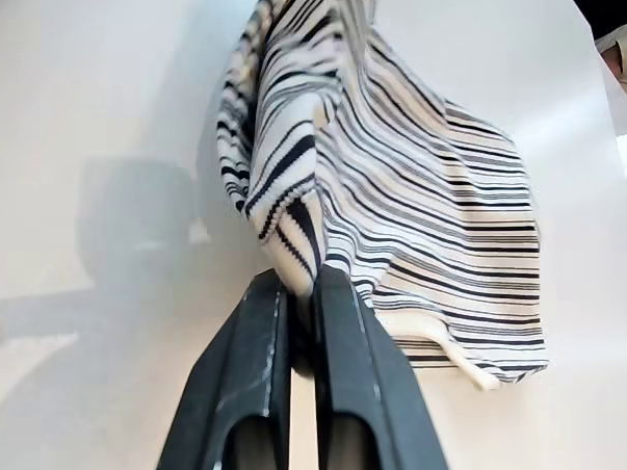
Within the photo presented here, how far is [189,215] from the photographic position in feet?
0.447

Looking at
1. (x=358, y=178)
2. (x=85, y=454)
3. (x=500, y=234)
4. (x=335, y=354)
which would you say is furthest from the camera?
(x=500, y=234)

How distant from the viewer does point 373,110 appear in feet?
0.741

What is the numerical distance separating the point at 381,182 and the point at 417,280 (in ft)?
0.221

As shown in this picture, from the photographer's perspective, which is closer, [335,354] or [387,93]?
[335,354]

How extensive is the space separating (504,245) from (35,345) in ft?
0.942

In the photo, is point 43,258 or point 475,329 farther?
point 475,329

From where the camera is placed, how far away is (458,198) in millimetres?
249

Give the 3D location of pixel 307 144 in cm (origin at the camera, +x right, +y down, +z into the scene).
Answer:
(-0.2, -2.2, 7.7)

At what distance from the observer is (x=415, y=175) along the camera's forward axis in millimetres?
231

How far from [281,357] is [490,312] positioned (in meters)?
0.213

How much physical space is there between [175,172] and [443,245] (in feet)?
0.588

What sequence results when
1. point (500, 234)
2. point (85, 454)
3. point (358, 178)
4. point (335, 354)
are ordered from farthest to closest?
point (500, 234), point (358, 178), point (85, 454), point (335, 354)

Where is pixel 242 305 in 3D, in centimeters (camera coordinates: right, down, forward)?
(-1.5, 1.5, 6.8)

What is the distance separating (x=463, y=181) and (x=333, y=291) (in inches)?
8.84

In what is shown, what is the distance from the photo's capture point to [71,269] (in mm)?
110

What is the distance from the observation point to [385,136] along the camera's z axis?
0.225 meters

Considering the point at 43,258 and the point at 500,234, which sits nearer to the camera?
the point at 43,258

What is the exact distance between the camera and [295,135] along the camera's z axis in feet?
0.261

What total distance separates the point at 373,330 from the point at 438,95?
25.7cm

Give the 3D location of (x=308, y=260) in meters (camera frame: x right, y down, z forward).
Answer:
(-0.001, 0.006, 0.073)

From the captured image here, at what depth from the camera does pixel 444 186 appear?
245 mm

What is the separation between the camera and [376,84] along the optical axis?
23.4 cm
